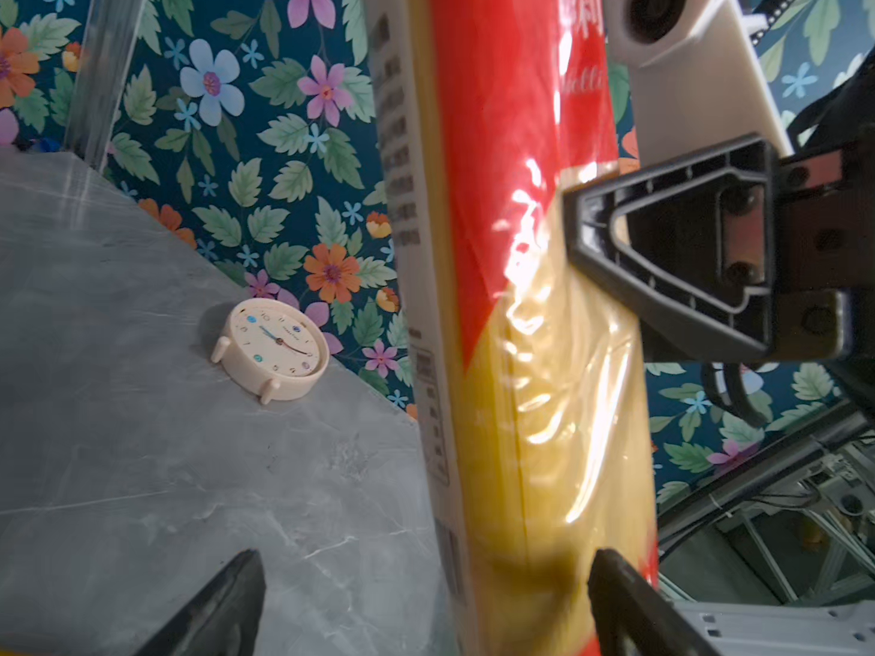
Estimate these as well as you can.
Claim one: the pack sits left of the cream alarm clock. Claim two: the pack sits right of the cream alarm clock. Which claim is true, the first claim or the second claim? The second claim
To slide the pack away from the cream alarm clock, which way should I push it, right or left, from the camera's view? Right
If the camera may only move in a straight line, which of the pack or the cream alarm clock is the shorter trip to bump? The pack
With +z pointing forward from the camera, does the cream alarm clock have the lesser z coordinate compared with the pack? No
